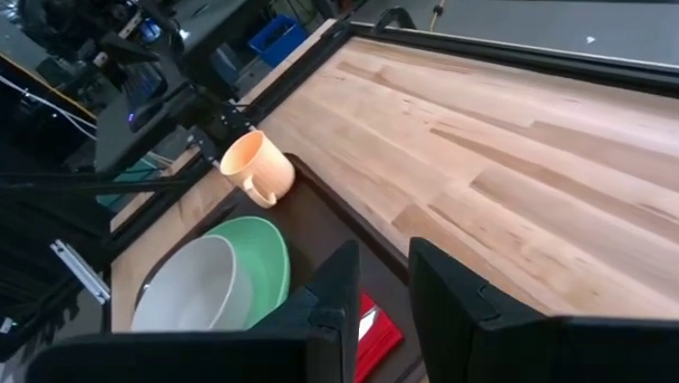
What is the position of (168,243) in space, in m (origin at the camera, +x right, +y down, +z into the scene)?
(-0.324, 0.100, 0.693)

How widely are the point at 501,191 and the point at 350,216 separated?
177 mm

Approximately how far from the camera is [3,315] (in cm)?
74.9

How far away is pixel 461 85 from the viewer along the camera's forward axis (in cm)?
52.1

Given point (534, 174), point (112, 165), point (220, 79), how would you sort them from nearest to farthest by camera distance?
point (534, 174) → point (112, 165) → point (220, 79)

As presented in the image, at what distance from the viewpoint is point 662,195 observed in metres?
0.296

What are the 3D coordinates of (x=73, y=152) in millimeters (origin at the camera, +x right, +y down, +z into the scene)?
(-2488, -365, 3403)

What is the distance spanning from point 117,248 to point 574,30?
2.067m

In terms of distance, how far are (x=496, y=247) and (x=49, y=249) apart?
824 millimetres

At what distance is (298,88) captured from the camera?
80.1cm

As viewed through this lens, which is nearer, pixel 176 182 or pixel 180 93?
pixel 180 93

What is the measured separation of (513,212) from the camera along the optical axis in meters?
0.361

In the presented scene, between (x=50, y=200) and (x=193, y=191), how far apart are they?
0.256 meters

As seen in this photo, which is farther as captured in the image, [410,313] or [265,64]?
[265,64]

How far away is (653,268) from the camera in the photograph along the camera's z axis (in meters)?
0.270

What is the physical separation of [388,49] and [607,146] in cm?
45.0

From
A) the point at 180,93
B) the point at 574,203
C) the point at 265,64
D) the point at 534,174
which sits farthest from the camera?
the point at 265,64

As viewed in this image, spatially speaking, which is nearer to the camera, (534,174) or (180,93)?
(534,174)

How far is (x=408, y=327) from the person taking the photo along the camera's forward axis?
0.345 metres

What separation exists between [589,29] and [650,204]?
1814 millimetres

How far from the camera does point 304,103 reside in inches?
29.36

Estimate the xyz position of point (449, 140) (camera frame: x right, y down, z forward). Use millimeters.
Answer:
(144, -67, 467)

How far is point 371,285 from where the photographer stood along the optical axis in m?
0.395
